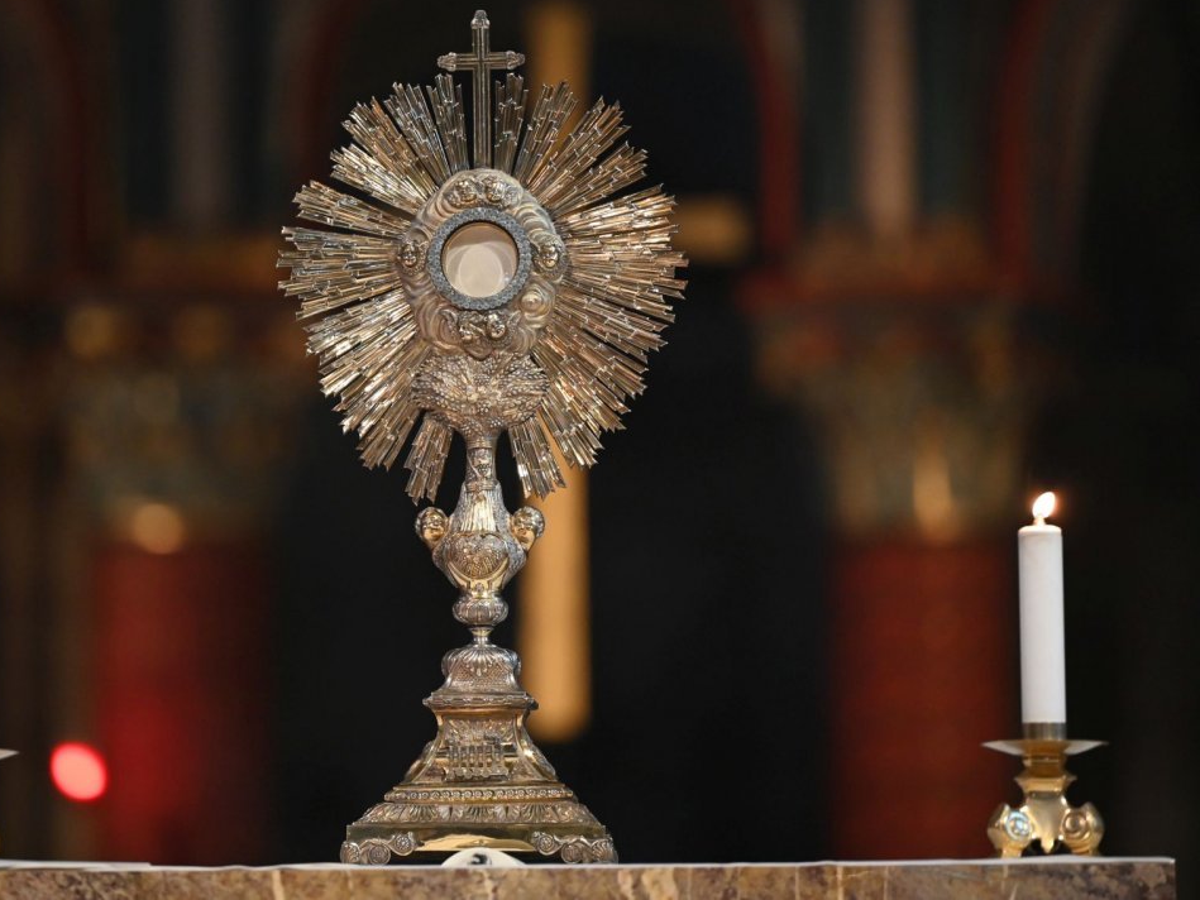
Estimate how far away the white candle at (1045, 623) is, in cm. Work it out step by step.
Edge pixels: (1039, 495), (1044, 728)
Real span ~ 24.9 cm
Span in pixels = sqrt((1044 - 1039)**2 + (728 - 495)**2) = 233 px
Focal length ~ 5950 px
Distance from the camera = focal length * real span / span in pixels = 5950 * 24.9 / 233 = 635.9 cm
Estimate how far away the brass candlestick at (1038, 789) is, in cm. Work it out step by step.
Edge pixels: (1044, 735), (1044, 853)
Real span ~ 12.4 cm
Span in pixels = 853 - 735 = 118 px
Distance from the camera = focal length * real span / span in pixels = 5950 * 12.4 / 118 = 625.3 cm
